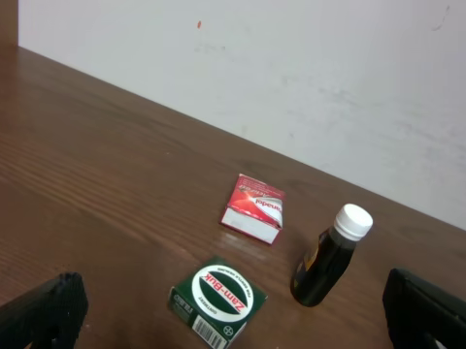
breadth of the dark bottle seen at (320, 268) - 0.033 m
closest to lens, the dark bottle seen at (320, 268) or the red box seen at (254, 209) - the dark bottle
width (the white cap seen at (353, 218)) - 0.029 m
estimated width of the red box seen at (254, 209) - 0.065 m
